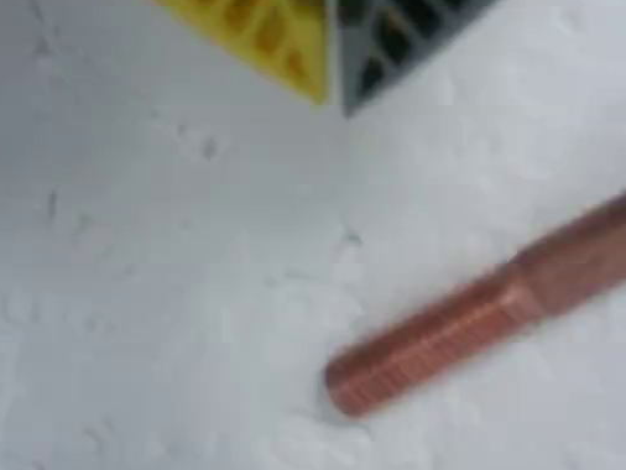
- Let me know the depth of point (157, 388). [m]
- Approximately 0.158 metres.
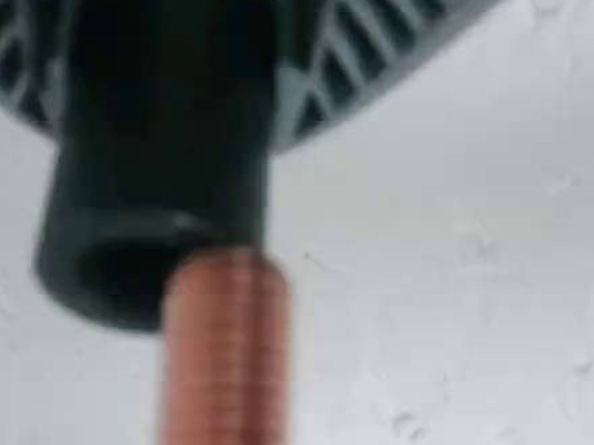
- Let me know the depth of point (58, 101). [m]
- Approximately 0.066 metres.
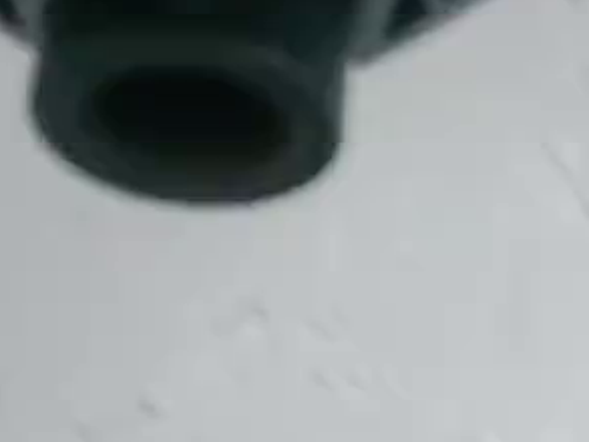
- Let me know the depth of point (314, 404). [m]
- Approximately 0.247 metres.
